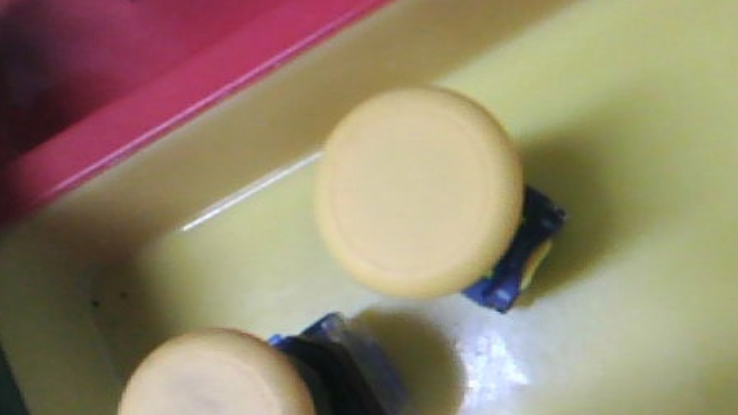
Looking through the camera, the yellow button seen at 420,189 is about 6 inches away.
